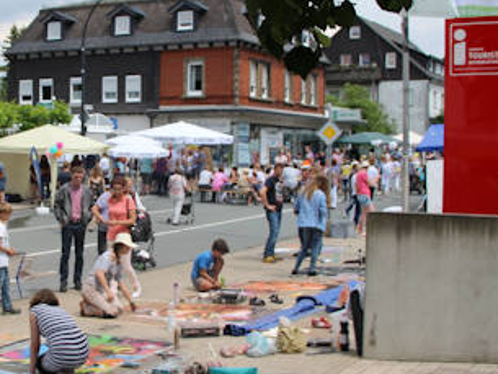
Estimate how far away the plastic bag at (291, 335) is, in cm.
839.1
